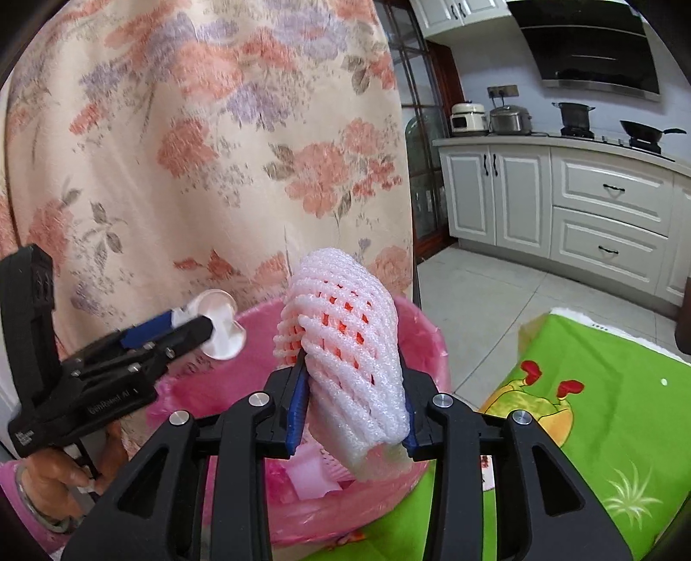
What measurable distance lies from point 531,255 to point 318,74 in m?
1.564

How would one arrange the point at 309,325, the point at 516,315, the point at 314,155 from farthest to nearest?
1. the point at 516,315
2. the point at 314,155
3. the point at 309,325

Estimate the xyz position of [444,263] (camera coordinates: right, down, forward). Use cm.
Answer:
(65.4, -15.0, 169.9)

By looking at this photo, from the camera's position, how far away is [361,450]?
3.09 inches

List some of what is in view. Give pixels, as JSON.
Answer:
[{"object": "foam net", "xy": [346, 350]}, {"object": "green mat", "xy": [604, 409]}]

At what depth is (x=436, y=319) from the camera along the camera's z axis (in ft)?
4.098

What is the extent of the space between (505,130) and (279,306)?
170.1 cm

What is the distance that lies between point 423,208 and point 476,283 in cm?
74.0

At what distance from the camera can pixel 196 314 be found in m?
0.164

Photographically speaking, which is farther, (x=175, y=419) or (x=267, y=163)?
(x=267, y=163)

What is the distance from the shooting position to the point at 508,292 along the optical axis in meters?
1.258

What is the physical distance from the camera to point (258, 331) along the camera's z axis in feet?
0.933

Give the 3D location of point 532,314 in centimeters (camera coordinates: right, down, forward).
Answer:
(90.5, 14.4, 106.7)

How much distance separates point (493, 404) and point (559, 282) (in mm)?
1482

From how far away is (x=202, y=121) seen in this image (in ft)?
0.744

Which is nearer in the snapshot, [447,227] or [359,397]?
[359,397]

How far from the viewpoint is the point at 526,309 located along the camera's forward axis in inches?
43.73

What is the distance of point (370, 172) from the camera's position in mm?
414
